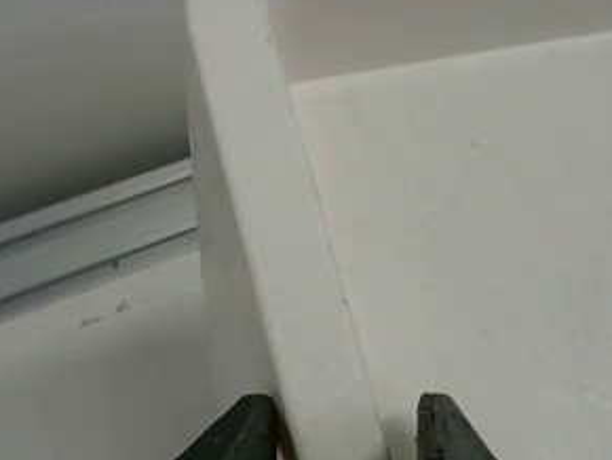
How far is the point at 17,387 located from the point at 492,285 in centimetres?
28.3

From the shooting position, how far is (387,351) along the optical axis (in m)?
0.161

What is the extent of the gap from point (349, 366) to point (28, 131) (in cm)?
32.0

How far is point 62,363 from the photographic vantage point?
390 mm

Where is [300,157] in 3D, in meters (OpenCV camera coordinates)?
(-0.001, -0.012, 0.139)

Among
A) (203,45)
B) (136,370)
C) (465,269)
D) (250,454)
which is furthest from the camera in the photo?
(136,370)

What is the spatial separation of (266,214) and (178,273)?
0.287 meters

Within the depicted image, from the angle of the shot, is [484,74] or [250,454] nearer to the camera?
[250,454]

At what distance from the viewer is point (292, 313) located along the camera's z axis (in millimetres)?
129

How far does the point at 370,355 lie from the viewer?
160 millimetres

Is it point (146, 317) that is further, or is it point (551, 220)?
point (146, 317)

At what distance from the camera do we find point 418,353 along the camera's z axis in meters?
0.161

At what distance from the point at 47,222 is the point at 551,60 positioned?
31.3 centimetres

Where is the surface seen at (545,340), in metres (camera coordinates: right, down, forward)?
(0.049, 0.022, 0.163)

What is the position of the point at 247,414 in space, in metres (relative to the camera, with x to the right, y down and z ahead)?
(-0.009, 0.029, 0.129)

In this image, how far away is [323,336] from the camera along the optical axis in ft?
0.419

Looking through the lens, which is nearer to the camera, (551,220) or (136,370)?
(551,220)

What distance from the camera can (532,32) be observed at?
186mm

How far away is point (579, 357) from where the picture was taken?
162 millimetres

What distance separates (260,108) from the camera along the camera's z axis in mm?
142

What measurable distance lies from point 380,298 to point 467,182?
0.032 m

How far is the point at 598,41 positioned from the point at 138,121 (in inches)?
11.28

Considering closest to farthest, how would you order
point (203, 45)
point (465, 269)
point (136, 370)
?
point (203, 45), point (465, 269), point (136, 370)
